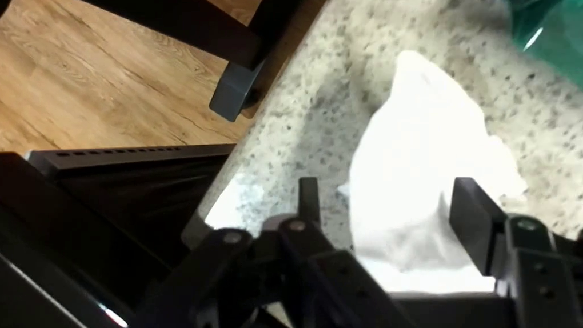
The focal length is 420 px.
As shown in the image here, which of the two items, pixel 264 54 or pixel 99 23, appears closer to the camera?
pixel 264 54

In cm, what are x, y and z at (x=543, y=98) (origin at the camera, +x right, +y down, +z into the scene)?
(11.2, -3.0, 18.2)

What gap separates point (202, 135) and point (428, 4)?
984 mm

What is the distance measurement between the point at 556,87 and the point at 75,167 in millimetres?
266

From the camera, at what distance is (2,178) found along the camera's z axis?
216mm

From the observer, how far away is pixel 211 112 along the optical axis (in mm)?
1129

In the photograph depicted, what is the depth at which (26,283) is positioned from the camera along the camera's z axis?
19.3cm

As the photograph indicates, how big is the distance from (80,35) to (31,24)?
0.179 meters

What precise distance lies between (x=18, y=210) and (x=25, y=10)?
1.383 metres

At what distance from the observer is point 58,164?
0.834 ft

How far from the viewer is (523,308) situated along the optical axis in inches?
3.09

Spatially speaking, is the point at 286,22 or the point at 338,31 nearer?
the point at 338,31

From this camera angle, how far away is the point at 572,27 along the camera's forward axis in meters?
0.143

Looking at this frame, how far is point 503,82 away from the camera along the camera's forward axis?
187mm

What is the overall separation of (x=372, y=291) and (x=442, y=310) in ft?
0.055

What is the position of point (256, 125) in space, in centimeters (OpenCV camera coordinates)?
(-1.9, -2.1, 22.8)

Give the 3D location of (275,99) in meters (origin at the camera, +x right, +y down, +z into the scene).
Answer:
(-0.008, -0.034, 0.223)

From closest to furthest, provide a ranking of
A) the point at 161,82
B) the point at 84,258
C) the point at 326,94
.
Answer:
1. the point at 84,258
2. the point at 326,94
3. the point at 161,82

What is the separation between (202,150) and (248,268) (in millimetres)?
339

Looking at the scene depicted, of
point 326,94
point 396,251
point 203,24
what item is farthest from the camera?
point 203,24

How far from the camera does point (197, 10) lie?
0.687m

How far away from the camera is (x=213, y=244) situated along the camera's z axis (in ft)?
0.375
